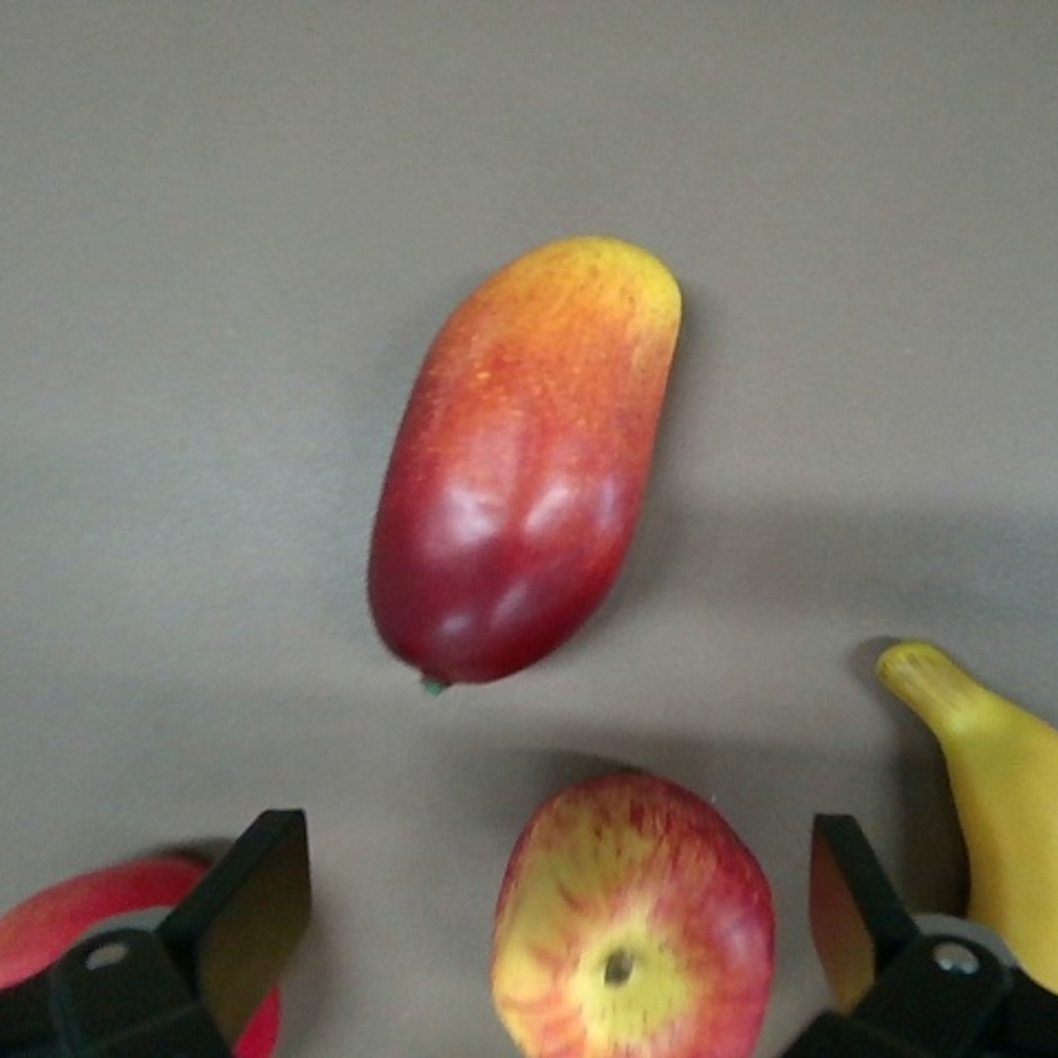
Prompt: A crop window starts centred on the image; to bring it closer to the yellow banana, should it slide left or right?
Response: Right.

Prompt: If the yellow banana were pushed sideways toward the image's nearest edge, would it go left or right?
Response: Right.

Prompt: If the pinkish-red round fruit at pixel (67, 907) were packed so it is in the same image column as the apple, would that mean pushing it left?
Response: No.

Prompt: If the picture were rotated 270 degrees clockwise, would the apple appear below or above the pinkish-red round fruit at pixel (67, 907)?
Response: Above.

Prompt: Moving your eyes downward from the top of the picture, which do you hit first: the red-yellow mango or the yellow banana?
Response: The red-yellow mango.

